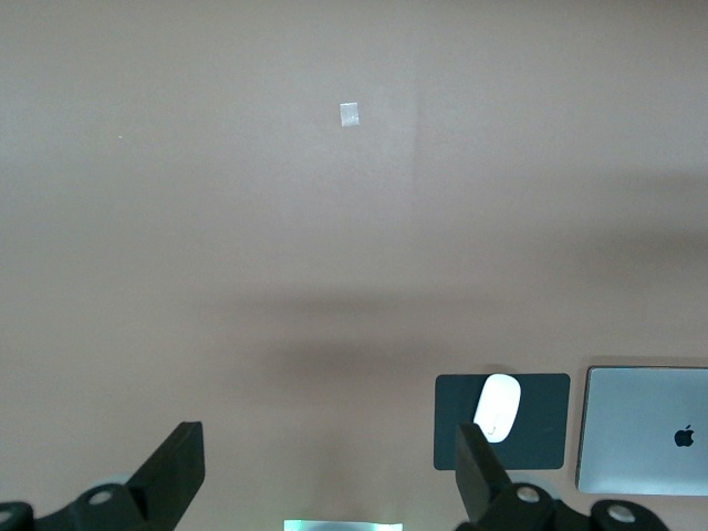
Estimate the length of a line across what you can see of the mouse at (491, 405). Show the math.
Actual size ≈ 6.0 cm
Endpoints: (478, 401), (516, 414)
Size in the image = √((516 - 478)² + (414 - 401)²) = 40 px
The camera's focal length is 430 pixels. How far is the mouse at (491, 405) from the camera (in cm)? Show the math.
Distance from the camera = focal length · actual size / size in the image = 430 · 6.0 / 40 = 64.5 cm
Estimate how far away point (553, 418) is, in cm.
67.0
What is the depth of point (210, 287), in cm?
63.8
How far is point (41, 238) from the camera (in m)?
0.627
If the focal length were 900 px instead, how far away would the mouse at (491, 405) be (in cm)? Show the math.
Distance from the camera = focal length · actual size / size in the image = 900 · 6.0 / 40 = 135.0 cm
